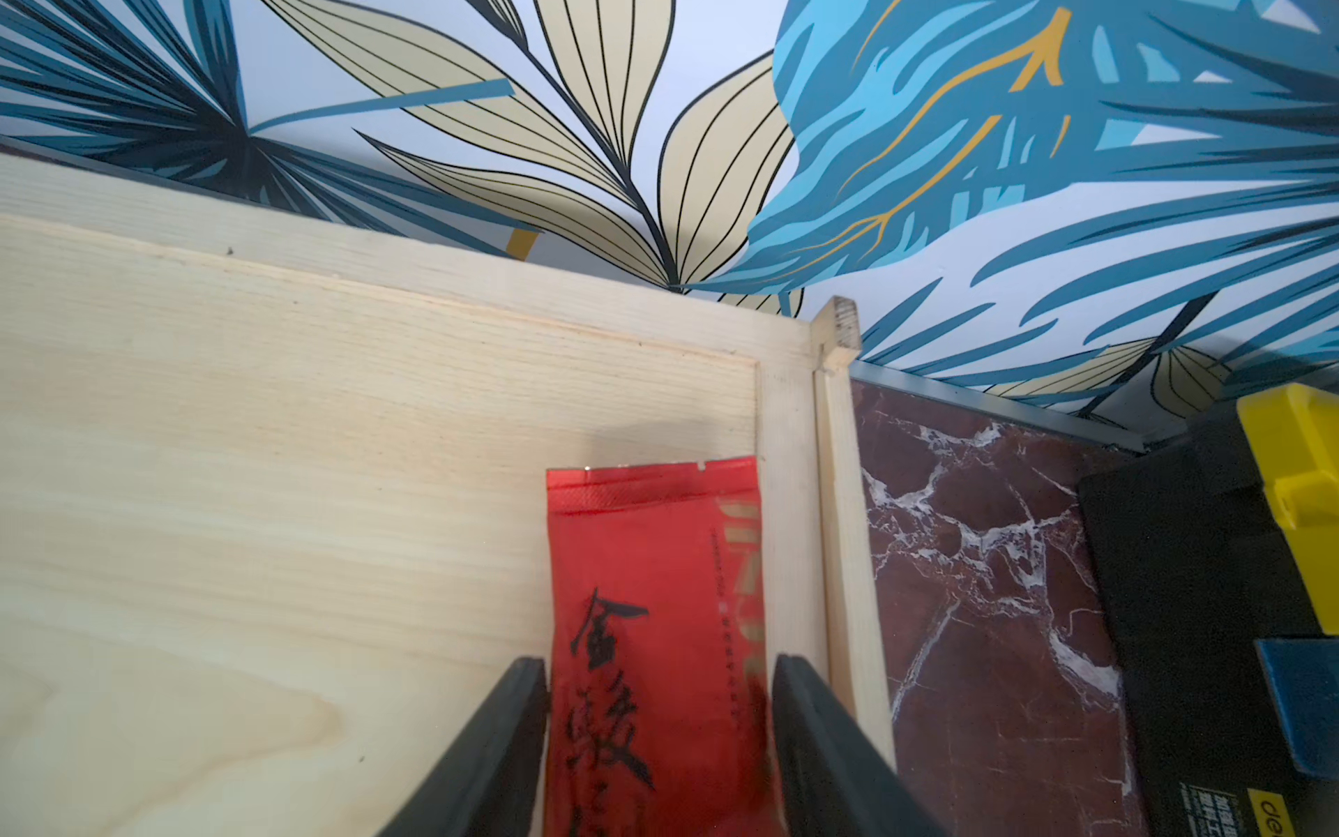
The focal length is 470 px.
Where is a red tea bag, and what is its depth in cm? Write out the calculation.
Location: (657, 727)
Opposite edges: (552, 660), (763, 646)
Apparent size = sqrt((763 - 552)**2 + (660 - 646)**2) = 211 px
Actual size ~ 4.5 cm
Depth = focal length * actual size / apparent size = 470 * 4.5 / 211 = 10.0 cm
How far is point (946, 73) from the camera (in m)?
0.26
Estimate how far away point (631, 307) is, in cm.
15.6
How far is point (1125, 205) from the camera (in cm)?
30.4
